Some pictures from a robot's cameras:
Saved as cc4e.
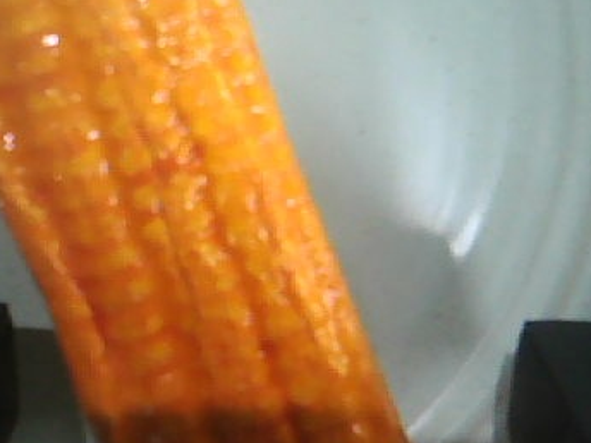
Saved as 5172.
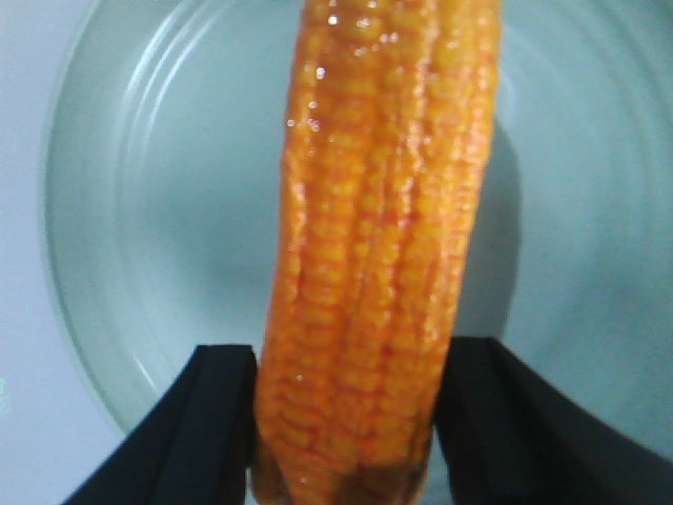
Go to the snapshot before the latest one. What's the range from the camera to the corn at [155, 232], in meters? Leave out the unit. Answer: 0.102
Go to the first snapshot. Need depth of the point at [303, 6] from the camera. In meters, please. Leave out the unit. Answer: 0.139
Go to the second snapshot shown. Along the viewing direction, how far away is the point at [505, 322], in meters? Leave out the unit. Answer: 0.150
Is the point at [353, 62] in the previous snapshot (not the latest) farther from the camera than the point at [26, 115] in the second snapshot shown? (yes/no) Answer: No.
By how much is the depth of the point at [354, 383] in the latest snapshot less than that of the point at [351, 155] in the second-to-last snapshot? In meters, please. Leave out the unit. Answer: 0.044
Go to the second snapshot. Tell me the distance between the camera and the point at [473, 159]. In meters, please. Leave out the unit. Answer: 0.095
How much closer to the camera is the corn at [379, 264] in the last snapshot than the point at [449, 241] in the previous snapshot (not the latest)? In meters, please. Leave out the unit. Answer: 0.052
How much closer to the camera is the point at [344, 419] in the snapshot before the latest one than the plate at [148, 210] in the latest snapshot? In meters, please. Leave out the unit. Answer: 0.077
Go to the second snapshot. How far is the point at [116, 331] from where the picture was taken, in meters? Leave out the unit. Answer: 0.175
